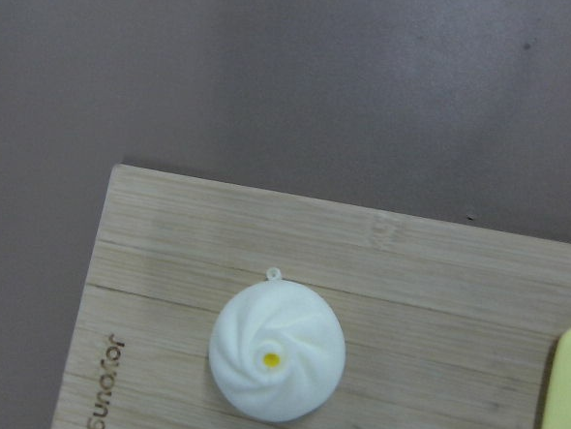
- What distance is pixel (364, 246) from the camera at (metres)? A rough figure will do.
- 0.22 m
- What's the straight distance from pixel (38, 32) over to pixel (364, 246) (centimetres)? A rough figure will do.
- 23 cm
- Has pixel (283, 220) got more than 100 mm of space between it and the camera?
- yes
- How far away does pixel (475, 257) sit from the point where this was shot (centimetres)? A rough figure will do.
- 21 cm
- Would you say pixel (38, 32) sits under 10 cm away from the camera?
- no
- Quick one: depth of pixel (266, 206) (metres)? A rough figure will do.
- 0.22 m
